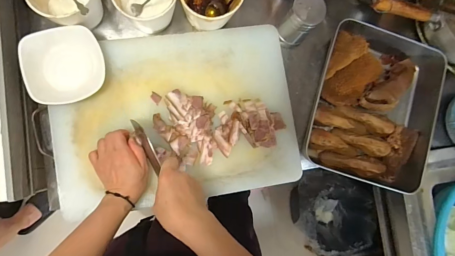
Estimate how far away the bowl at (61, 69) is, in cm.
49.6
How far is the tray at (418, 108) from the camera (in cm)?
58.8
